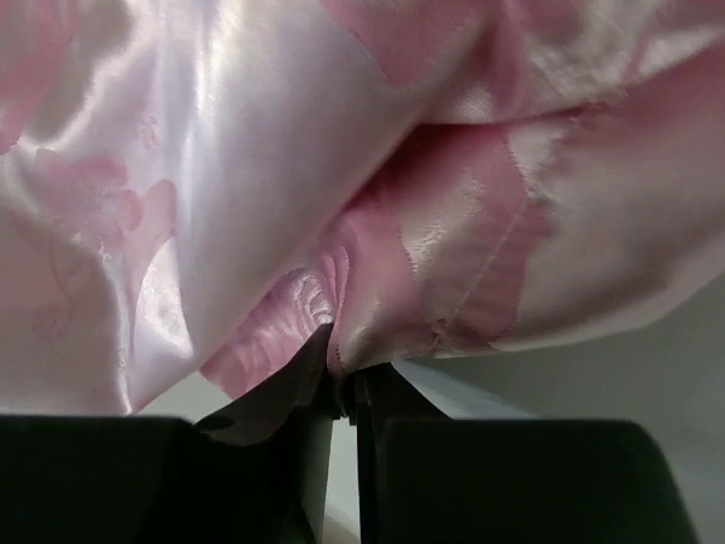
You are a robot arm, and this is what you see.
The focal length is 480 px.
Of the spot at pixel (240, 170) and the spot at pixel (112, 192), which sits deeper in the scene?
The spot at pixel (112, 192).

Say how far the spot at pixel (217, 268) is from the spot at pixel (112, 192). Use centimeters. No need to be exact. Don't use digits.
Six centimetres.

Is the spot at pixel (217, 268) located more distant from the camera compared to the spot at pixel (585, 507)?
Yes.

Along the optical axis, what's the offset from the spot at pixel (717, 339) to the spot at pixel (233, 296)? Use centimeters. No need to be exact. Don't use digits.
Five centimetres.

